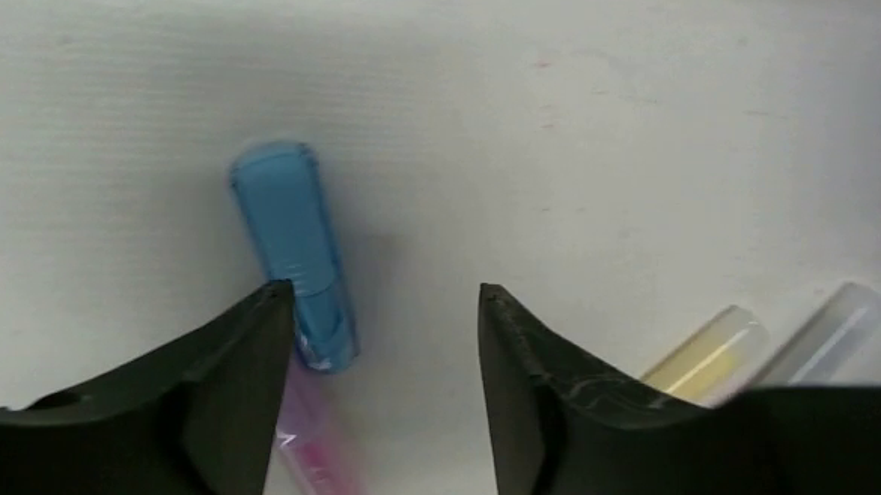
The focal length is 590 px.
### If columns are counted from the image's left edge, is the yellow highlighter @ (708, 367)'s column number minus the purple highlighter @ (310, 443)'s negative or positive?
positive

### Of the two upright gridlines in a rule-of-thirds overlay, which one, right or left, is more distant from the yellow highlighter @ (708, 367)?
left

